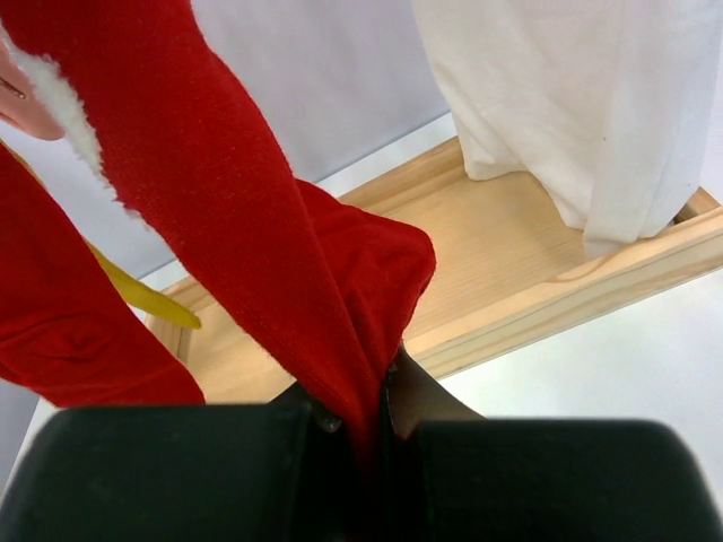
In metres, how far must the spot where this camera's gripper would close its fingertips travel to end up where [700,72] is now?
0.193

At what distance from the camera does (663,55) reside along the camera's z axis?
193 millimetres

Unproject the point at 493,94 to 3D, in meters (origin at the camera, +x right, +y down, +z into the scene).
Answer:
(0.107, -0.151, 0.374)

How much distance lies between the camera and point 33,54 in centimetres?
6.7

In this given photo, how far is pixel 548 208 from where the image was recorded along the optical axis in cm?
42.5

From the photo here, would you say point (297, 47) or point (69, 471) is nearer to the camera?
point (69, 471)

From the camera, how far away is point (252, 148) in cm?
7.8

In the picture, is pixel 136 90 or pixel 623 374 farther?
pixel 623 374

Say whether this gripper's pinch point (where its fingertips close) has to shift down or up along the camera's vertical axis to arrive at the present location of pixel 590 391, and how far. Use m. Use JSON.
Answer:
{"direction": "down", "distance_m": 0.068}

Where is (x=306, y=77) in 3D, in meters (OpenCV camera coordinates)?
(-0.079, -0.253, 0.571)

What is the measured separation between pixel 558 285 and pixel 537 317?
0.030 meters

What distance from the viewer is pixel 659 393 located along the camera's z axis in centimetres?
29.8

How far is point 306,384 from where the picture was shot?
82 millimetres

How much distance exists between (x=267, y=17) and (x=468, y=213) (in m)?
0.330

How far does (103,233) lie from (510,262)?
62.5cm

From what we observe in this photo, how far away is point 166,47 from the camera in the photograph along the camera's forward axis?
7.3 centimetres

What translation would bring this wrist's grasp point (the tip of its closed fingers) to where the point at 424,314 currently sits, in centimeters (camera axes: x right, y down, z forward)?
(5.3, 2.2, 27.2)

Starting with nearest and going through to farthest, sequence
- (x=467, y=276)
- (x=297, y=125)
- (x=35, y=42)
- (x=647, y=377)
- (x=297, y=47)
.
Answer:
(x=35, y=42) → (x=647, y=377) → (x=467, y=276) → (x=297, y=47) → (x=297, y=125)

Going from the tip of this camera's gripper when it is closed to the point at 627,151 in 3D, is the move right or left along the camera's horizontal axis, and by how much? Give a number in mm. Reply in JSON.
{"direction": "right", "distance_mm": 143}

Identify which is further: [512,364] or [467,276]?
[467,276]

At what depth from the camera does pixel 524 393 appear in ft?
1.113

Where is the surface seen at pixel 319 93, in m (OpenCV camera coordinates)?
(-0.064, -0.239, 0.588)

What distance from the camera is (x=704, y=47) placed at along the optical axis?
0.617 feet

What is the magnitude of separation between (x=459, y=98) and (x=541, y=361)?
240 mm

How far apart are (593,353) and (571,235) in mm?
115

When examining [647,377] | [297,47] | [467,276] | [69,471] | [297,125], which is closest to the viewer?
[69,471]

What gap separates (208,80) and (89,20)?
0.019m
